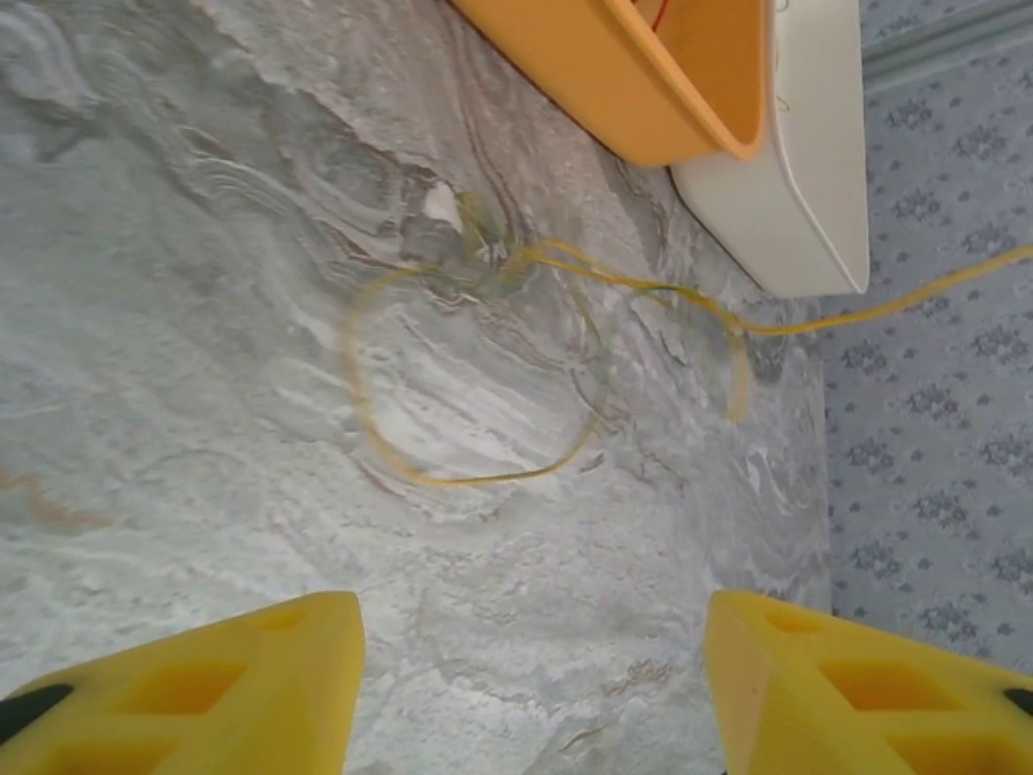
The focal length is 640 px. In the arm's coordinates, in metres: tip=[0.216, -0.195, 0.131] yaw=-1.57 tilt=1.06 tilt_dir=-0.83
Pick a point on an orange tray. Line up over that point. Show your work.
Orange tray: pixel (669, 96)
Spot straight below the gripper: (174, 572)
Error right in the picture ~ 0.162 m
Error up in the picture ~ 0.196 m
Picture right, in the arm's axes = (cos(yaw), sin(yaw)) = (cos(-1.57), sin(-1.57)) = (0.001, -1.000)
Picture up, in the arm's axes = (-sin(yaw), cos(yaw)) = (1.000, 0.001)
Move = error right * picture right + error up * picture up = 0.162 * (0.001, -1.000) + 0.196 * (1.000, 0.001) = (0.196, -0.162) m
Target = tip + move = (0.216, -0.195) + (0.196, -0.162) = (0.412, -0.357) m
Distance to move = sqrt(0.196**2 + (-0.162)**2) = 0.254 m
Already lined up (within 0.02 m)? 0.254 >= 0.02, so no
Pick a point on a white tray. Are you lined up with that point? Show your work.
White tray: pixel (786, 210)
Spot straight below the gripper: (174, 572)
Error right in the picture ~ 0.325 m
Error up in the picture ~ 0.202 m
Picture right, in the arm's axes = (cos(yaw), sin(yaw)) = (cos(-1.57), sin(-1.57)) = (0.001, -1.000)
Picture up, in the arm's axes = (-sin(yaw), cos(yaw)) = (1.000, 0.001)
Move = error right * picture right + error up * picture up = 0.325 * (0.001, -1.000) + 0.202 * (1.000, 0.001) = (0.202, -0.325) m
Target = tip + move = (0.216, -0.195) + (0.202, -0.325) = (0.418, -0.520) m
Distance to move = sqrt(0.202**2 + (-0.325)**2) = 0.383 m
Lined up (within 0.02 m)? 0.383 >= 0.02, so no
